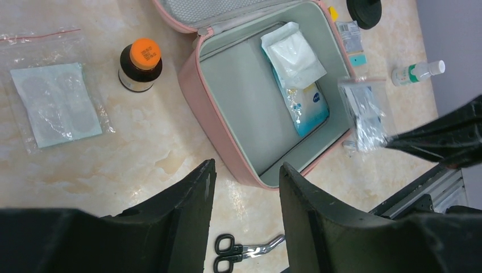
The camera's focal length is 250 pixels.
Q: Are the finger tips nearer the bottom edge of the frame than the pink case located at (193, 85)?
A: yes
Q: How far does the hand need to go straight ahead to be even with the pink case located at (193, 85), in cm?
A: 17.2
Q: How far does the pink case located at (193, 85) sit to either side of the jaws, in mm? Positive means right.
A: -66
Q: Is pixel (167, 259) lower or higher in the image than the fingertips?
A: lower
